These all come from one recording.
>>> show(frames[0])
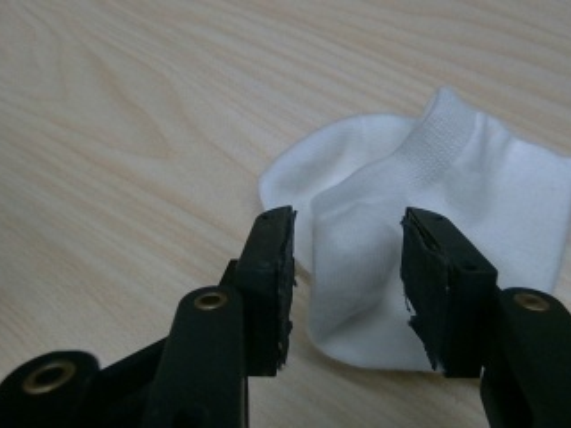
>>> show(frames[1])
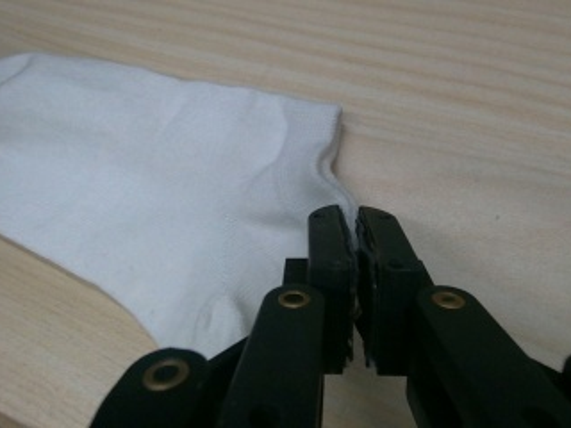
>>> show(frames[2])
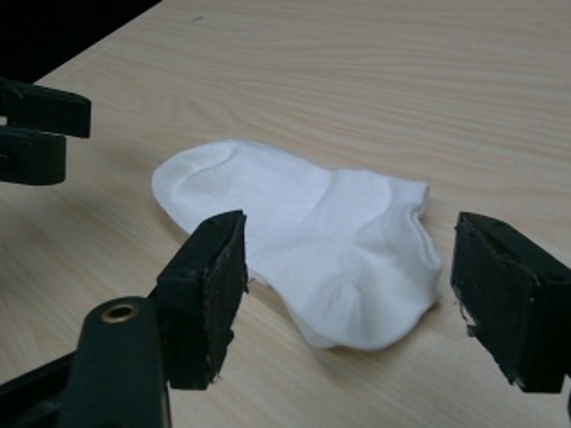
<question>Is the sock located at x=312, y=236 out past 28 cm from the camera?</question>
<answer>Nope</answer>
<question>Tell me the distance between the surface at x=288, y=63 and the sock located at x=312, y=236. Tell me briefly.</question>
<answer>Around 19.7 cm, point to point.</answer>
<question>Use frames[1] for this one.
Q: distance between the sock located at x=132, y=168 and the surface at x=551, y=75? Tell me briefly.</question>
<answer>That's roughly 14.0 cm.</answer>
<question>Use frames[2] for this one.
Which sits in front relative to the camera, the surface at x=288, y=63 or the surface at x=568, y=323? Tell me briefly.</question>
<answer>Looks like the surface at x=568, y=323.</answer>
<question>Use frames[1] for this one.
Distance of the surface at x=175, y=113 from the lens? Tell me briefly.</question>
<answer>Close to 13.3 cm.</answer>
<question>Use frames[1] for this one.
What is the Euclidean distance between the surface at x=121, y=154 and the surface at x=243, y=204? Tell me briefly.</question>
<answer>The distance is about 5.0 cm.</answer>
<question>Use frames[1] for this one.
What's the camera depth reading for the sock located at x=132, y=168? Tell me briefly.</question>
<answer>Around 12.5 cm.</answer>
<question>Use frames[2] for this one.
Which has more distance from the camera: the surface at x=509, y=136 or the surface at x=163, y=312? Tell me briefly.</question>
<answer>The surface at x=509, y=136, by depth.</answer>
